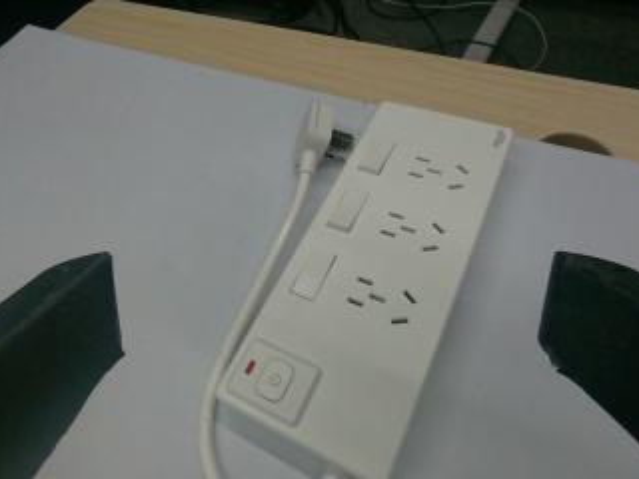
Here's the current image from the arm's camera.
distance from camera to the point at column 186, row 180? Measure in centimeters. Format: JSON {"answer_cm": 30.8}
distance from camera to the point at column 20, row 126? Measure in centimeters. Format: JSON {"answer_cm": 36.1}
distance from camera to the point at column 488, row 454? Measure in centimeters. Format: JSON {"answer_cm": 20.0}
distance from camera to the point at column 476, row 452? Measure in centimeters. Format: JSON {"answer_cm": 20.1}
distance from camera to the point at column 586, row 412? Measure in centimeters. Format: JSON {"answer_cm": 20.7}
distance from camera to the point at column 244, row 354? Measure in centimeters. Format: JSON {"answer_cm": 20.9}
